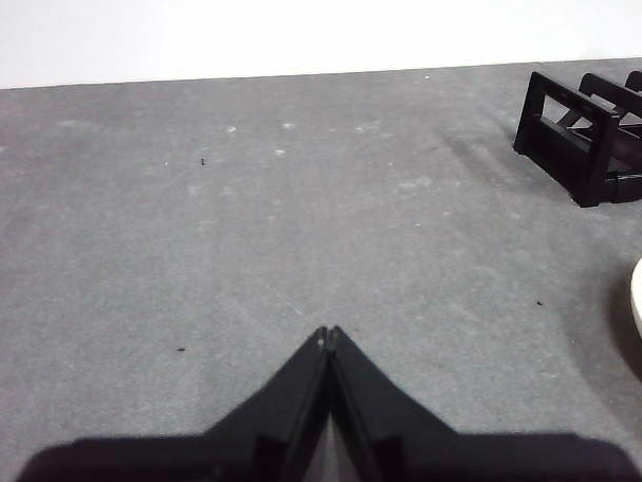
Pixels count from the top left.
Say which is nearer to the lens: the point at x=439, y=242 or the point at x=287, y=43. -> the point at x=439, y=242
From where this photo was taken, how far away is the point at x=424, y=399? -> about 24.7 centimeters
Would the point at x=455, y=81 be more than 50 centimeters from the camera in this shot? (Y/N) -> Y
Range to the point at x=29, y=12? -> about 62.7 centimeters
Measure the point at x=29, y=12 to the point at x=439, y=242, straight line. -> about 61.2 centimeters
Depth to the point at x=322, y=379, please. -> about 10.3 centimeters
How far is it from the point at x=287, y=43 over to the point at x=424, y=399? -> about 59.7 centimeters
